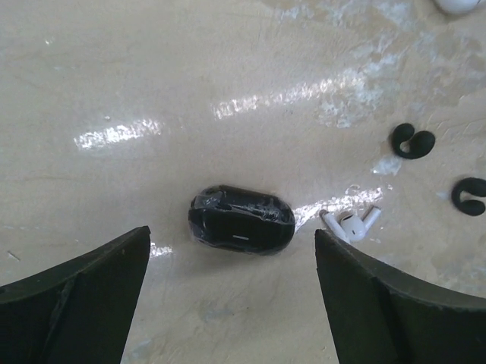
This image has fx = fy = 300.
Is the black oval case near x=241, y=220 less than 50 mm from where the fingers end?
yes

